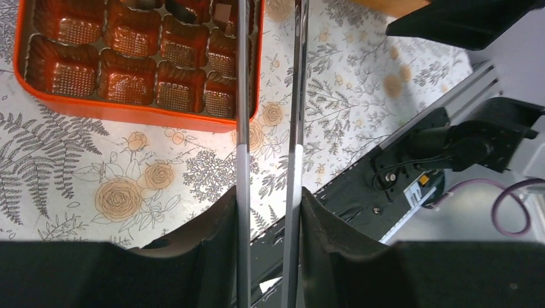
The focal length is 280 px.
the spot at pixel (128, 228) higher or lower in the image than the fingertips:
Lower
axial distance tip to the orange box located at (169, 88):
15.3 centimetres
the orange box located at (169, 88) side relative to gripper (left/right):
Left
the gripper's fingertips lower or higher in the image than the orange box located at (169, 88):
Lower
